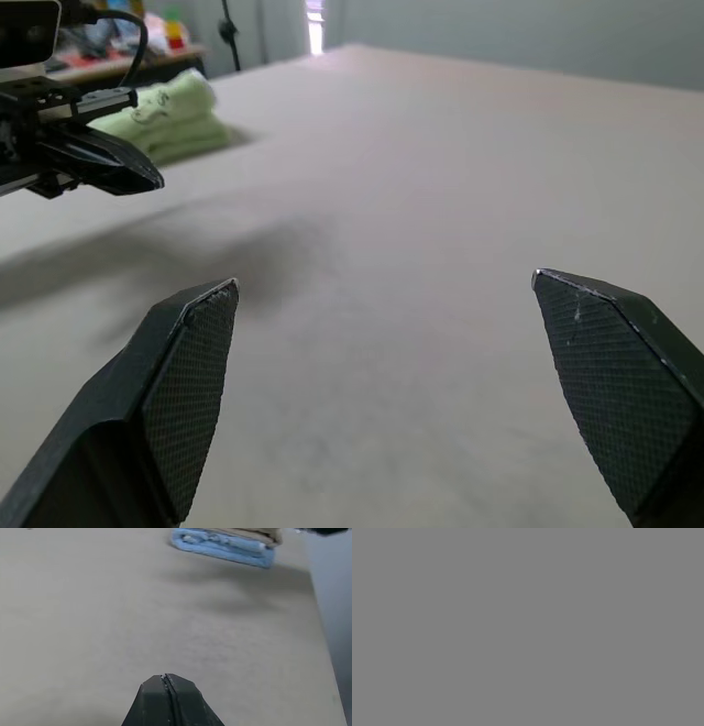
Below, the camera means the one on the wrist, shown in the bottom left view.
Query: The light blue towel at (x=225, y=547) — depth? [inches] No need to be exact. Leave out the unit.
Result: 17
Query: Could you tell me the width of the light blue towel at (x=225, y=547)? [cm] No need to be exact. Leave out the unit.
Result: 4
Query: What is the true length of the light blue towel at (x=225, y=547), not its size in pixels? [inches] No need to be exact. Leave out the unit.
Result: 6
